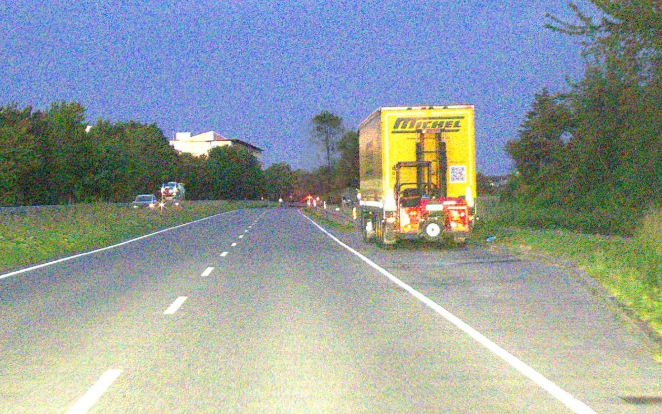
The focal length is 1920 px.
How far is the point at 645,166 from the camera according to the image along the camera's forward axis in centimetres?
7711

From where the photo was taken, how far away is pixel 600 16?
55647 millimetres

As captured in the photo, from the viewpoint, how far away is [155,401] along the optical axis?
14354 millimetres

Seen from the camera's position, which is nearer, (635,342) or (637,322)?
(635,342)

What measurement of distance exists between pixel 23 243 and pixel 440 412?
1129 inches

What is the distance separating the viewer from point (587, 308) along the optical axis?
25.5 m

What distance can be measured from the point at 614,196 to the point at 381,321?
5657 centimetres

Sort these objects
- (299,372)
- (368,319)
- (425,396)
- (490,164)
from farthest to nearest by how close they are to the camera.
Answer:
1. (490,164)
2. (368,319)
3. (299,372)
4. (425,396)

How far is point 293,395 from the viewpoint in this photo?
14.7 metres

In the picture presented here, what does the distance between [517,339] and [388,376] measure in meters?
4.21

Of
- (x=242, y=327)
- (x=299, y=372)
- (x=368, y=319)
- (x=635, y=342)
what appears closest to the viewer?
(x=299, y=372)

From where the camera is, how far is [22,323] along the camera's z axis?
22.5 m

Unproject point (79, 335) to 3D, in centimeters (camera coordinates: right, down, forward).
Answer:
(-272, 138, 2072)

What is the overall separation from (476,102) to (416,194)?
3056 millimetres

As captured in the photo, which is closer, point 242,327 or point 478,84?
point 242,327

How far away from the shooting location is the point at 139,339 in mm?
20089

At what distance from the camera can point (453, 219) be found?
2050 inches

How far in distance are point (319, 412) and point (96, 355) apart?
5.28m

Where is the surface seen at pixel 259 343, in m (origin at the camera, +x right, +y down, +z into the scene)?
(-0.75, 1.40, 19.93)

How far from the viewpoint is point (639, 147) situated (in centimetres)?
7842

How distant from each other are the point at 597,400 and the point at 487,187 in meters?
38.7

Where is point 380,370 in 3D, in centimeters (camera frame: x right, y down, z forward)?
(43, 142, 1685)

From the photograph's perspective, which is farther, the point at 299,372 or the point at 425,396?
the point at 299,372
